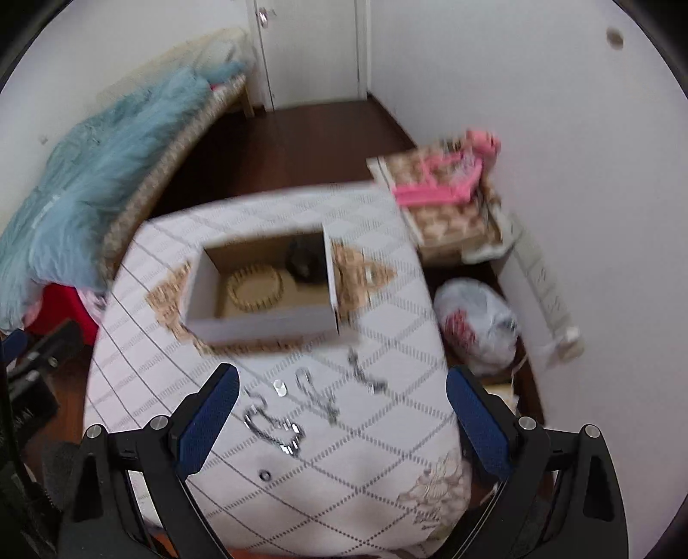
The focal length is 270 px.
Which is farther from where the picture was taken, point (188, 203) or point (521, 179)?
point (188, 203)

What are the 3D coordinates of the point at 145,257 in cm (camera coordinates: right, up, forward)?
(-39.3, 7.1, 42.2)

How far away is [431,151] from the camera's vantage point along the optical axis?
0.86m

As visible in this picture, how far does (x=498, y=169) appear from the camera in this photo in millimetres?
650

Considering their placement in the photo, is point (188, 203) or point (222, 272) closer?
point (222, 272)

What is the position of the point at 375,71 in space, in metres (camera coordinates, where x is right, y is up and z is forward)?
(0.275, 1.839, 1.617)

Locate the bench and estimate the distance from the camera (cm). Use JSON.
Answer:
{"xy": [387, 301], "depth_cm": 34.9}

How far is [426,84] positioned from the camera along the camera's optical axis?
922 mm

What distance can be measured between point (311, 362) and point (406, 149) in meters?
1.51

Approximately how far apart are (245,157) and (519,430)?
1783 mm

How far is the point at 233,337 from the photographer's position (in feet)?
0.99

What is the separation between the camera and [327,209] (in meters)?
0.45

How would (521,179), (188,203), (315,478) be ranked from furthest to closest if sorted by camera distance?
(188,203) > (521,179) > (315,478)

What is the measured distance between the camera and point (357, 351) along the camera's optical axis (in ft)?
1.03

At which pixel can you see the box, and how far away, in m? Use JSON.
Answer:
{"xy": [262, 327], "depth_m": 0.285}

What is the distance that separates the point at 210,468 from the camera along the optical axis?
236mm

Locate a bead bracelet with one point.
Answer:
[256,288]

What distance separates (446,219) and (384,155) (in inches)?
33.17

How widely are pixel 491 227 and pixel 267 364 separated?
74.4 cm

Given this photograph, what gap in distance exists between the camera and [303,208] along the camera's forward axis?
1.495ft
